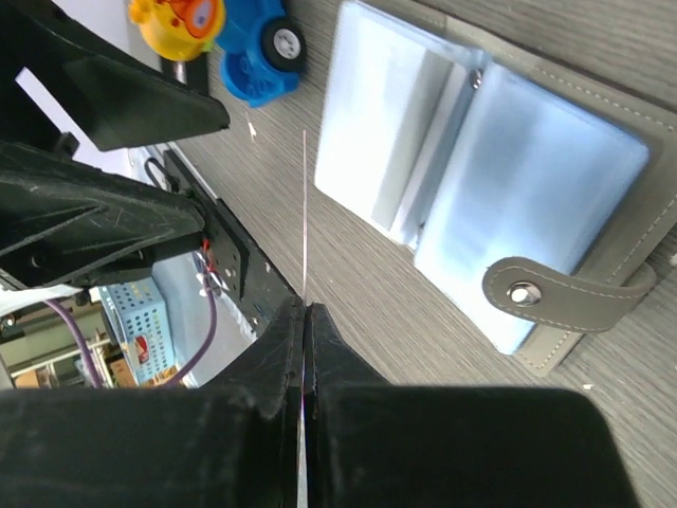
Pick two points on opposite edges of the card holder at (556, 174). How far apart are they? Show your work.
Actual size ≈ 14.6 cm
Edge pixels: (323, 121), (644, 260)
Size in the image = sqrt((644 - 323)^2 + (260 - 121)^2) = 350 px
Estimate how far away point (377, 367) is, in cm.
29.6
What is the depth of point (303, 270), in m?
0.34
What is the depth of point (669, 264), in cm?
13.7
